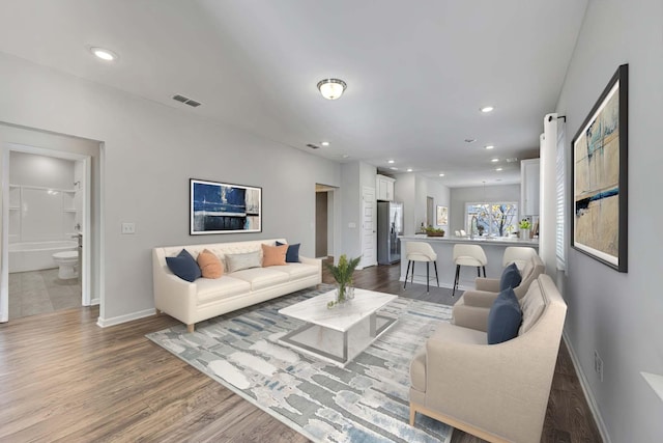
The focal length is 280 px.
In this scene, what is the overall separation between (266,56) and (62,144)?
314 cm

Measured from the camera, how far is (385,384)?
209 centimetres

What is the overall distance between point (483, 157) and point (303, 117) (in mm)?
4408

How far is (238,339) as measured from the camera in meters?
2.82

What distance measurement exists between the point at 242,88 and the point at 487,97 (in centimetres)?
279

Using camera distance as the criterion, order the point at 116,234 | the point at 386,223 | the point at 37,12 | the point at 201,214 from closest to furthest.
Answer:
the point at 37,12
the point at 116,234
the point at 201,214
the point at 386,223

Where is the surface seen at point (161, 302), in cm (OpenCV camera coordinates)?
(-203, 96, 332)

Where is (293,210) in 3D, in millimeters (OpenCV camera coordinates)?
(-761, -229, 5605)

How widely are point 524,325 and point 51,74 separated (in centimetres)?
448

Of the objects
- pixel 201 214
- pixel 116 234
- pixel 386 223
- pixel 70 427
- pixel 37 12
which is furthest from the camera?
pixel 386 223

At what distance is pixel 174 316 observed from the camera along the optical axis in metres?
3.12

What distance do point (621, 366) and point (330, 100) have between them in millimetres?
3235

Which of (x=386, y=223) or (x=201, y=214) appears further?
(x=386, y=223)

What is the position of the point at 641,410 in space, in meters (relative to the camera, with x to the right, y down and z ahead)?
(1.26, 0.77, 1.13)

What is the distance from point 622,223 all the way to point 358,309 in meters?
1.97

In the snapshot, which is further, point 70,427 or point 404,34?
point 404,34

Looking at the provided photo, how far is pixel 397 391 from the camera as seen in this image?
2.00 meters

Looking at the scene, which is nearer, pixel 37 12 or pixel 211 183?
pixel 37 12

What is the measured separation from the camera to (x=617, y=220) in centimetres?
131

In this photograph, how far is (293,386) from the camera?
2.06 meters

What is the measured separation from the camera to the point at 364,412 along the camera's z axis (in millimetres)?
1790

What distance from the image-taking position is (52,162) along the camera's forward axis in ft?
19.6

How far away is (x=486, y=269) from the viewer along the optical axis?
15.6ft
